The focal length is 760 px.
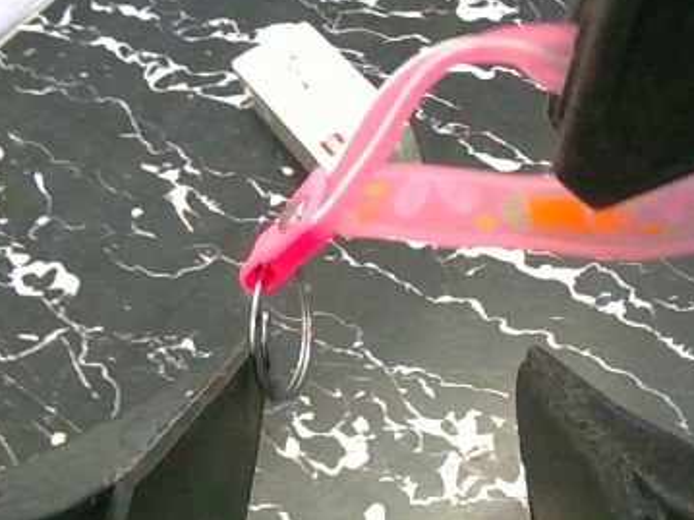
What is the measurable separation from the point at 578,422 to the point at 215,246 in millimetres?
343

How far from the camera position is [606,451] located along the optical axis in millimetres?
91

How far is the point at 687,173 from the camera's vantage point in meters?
0.105

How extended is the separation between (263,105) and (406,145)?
9.0 centimetres

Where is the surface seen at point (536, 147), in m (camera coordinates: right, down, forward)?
(0.108, -0.064, 0.428)

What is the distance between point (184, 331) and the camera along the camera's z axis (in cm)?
40.1

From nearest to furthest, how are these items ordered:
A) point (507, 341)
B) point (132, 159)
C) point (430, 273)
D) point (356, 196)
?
point (356, 196) → point (507, 341) → point (430, 273) → point (132, 159)

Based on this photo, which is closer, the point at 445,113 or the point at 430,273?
the point at 430,273

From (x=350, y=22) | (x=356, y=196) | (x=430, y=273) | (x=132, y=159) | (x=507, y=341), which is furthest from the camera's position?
(x=350, y=22)

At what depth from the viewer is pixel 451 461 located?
1.116 ft

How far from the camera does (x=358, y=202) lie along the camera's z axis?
120 mm

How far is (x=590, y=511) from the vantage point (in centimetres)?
9.2

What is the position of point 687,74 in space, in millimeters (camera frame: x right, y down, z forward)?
(43, -23, 92)

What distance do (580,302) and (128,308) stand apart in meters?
0.237

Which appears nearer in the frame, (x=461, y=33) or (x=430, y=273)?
(x=430, y=273)

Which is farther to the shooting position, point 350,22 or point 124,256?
point 350,22

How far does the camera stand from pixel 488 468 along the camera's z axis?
336mm

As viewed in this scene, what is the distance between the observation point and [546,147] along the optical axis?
0.427 m

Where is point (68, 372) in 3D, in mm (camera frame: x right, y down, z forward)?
(-143, 58, 399)

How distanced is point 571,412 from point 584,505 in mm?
14

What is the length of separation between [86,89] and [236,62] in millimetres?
123

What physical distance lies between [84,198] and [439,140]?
0.703ft

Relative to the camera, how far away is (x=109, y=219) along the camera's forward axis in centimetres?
45.1
